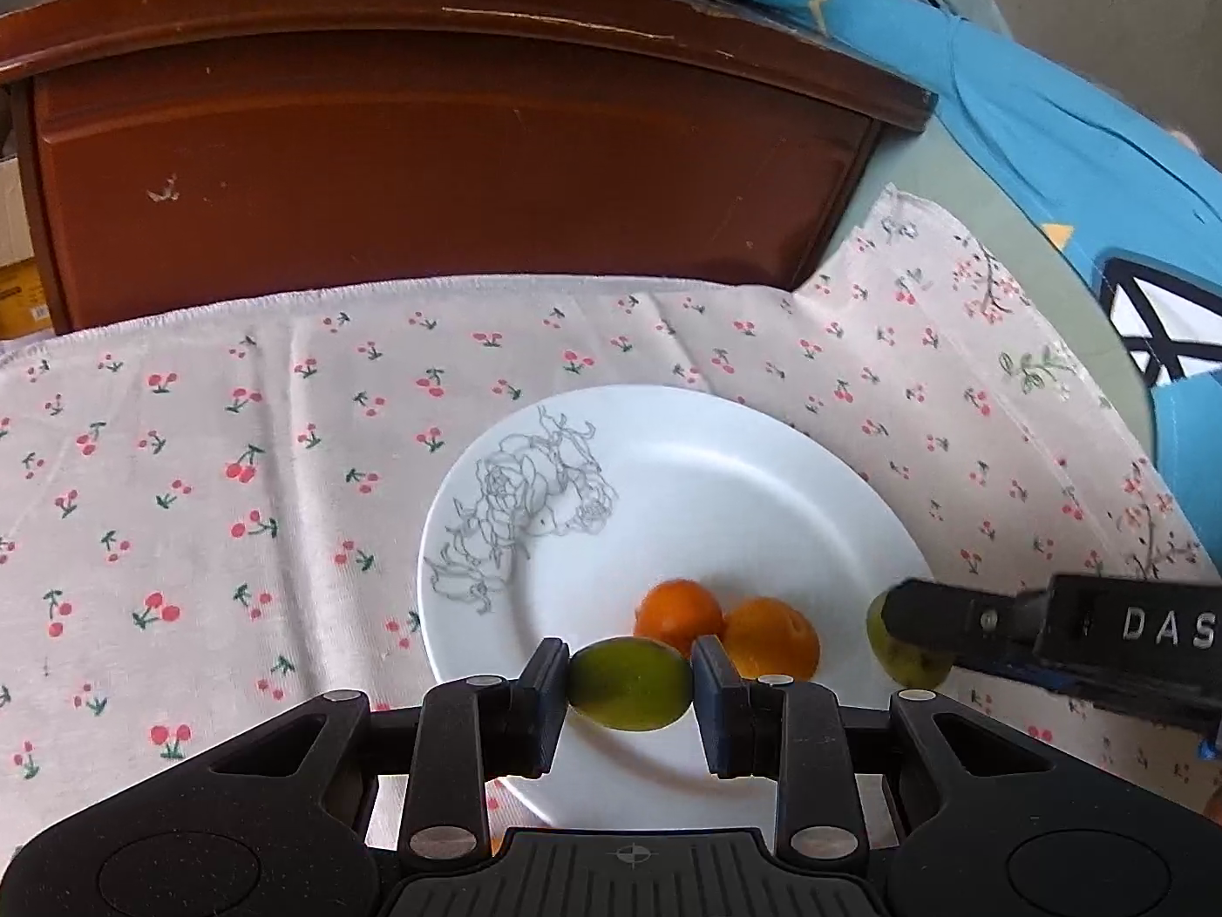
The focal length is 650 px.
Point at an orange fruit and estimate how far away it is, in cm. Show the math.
Pixel: (675, 611)
Edges: (643, 598), (720, 633)
Size in the image = sqrt((720 - 643)^2 + (633 - 598)^2) = 85 px
Physical size ≈ 2.7 cm
Depth = focal length * physical size / size in the image = 650 * 2.7 / 85 = 20.6 cm
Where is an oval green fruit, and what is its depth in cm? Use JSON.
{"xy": [622, 682], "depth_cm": 14.1}
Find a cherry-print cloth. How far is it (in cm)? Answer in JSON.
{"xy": [181, 512], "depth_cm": 19.5}
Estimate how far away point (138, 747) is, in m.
0.141
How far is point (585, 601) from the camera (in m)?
0.223
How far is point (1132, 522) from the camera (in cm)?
25.8
